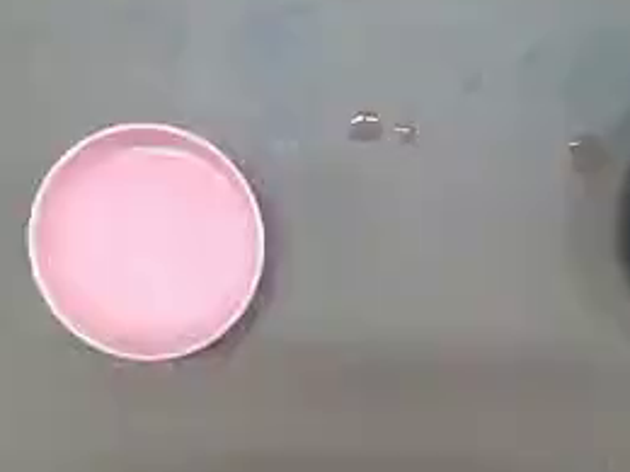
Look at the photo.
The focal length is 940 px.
[request] Compute the depth of the pink bowl at (146, 240) in camera coordinates.
[a] 20 centimetres [b] 57 centimetres [c] 12 centimetres [d] 34 centimetres
[reply] [b] 57 centimetres
[request] Find the distance between the point at (64, 10) and the camera.
[a] 58 centimetres [b] 36 centimetres
[reply] [a] 58 centimetres
[request] Work out how far the pink bowl at (146, 240) is from the point at (299, 173).
[a] 19 centimetres [b] 10 centimetres
[reply] [b] 10 centimetres
[request] What is the depth value of the point at (371, 66)?
[a] 58 centimetres [b] 17 centimetres [c] 9 centimetres [d] 32 centimetres
[reply] [a] 58 centimetres
[request] i need the depth for the point at (20, 206)
[a] 31 centimetres [b] 59 centimetres
[reply] [b] 59 centimetres
[request] How far away from the viewer does the point at (299, 173) sit?
[a] 32 centimetres [b] 106 centimetres [c] 59 centimetres [d] 192 centimetres
[reply] [c] 59 centimetres
[request] Determine whether the point at (187, 281) is positioned at a distance of less than 30 centimetres from the camera.
[a] No [b] Yes
[reply] [a] No
[request] Distance of the point at (369, 204) from camera < 30 centimetres?
[a] No [b] Yes
[reply] [a] No
